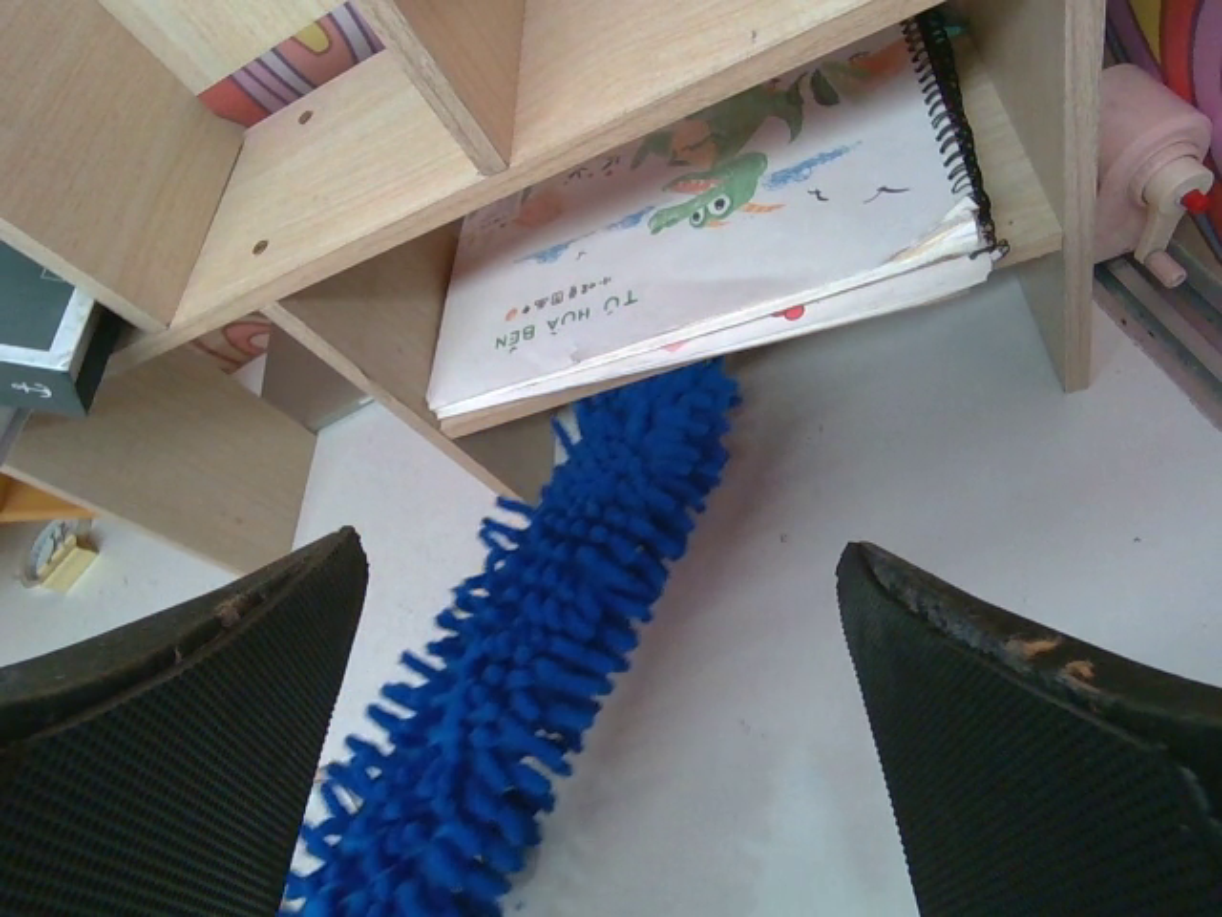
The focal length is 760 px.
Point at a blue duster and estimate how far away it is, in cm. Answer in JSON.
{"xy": [430, 826], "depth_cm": 28.4}
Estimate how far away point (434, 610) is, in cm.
52.3
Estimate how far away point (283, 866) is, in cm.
11.5
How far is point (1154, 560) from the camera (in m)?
0.341
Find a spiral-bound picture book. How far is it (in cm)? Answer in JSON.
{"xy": [816, 201], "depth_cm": 34.2}
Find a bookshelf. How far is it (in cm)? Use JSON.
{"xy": [312, 218], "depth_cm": 32.9}
